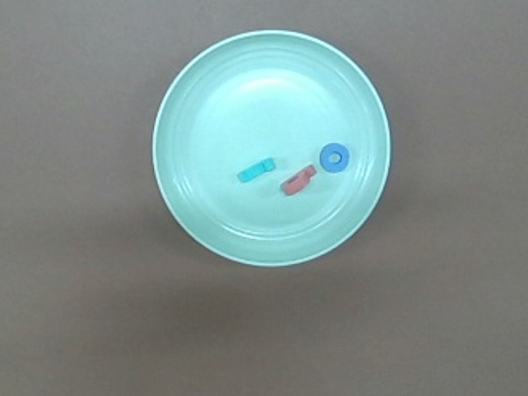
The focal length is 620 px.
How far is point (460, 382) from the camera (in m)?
0.577
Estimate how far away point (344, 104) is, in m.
0.522
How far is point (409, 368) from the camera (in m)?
0.574
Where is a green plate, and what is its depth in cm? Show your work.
Position in the image: (271, 94)
Edges: (153, 147), (388, 147)
Span in pixels = 388 - 153 = 235 px
True span ~ 19.5 cm
Depth = focal length * true span / span in pixels = 620 * 19.5 / 235 = 51.4 cm
